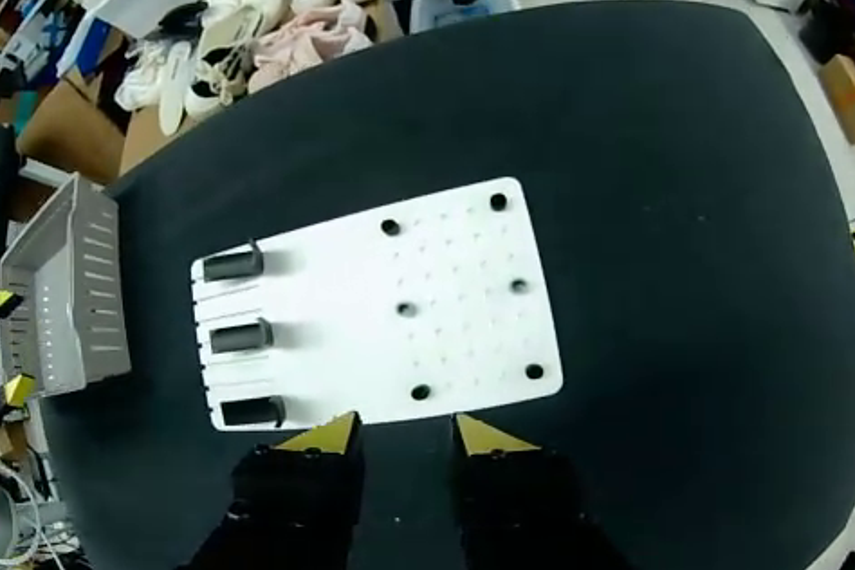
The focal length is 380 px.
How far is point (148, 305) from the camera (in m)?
0.344
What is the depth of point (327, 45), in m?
0.540
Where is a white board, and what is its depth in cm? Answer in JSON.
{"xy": [356, 350], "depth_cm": 27.6}
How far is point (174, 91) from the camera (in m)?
0.666
